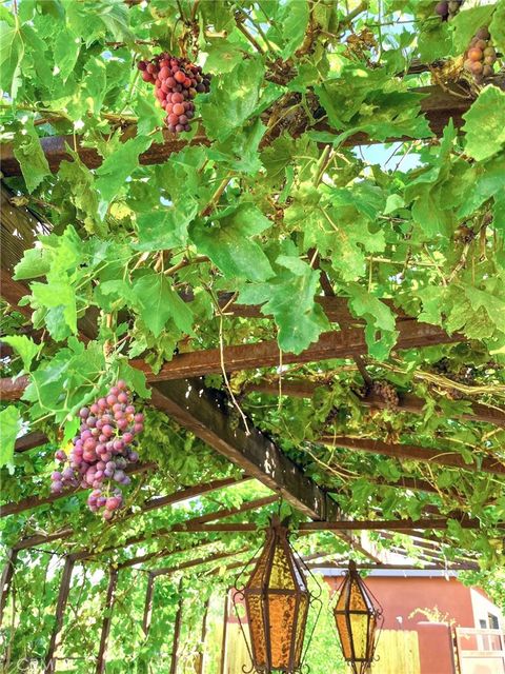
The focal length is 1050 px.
depth reading for the hanging lantern at <276, 605>: 4.78 m
depth reading for the point at <332, 242>: 2.76 m
depth reading for the point at <85, 27>: 2.69 m
depth reading for the point at <274, 27>: 2.87 m
depth reading for the point at <244, 107>: 2.68 m
